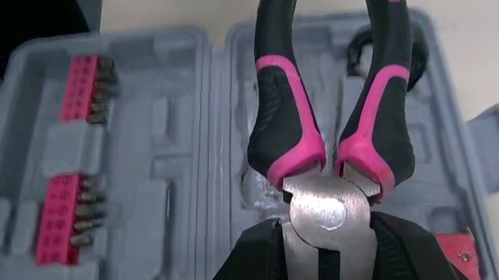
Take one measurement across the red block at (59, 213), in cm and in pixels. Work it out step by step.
Physical size ≈ 4.5 cm
Edge pixels: (56, 263), (62, 176)
Apparent size = √((62 − 56)² + (263 − 176)²) = 87 px
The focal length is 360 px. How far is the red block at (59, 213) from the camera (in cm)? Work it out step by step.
Depth = focal length × physical size / apparent size = 360 × 4.5 / 87 = 18.6 cm
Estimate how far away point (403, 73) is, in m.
0.09
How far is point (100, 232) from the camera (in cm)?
18.5
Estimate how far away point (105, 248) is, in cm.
18.3
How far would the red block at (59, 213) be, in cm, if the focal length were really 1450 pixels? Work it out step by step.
Depth = focal length × physical size / apparent size = 1450 × 4.5 / 87 = 75.0 cm
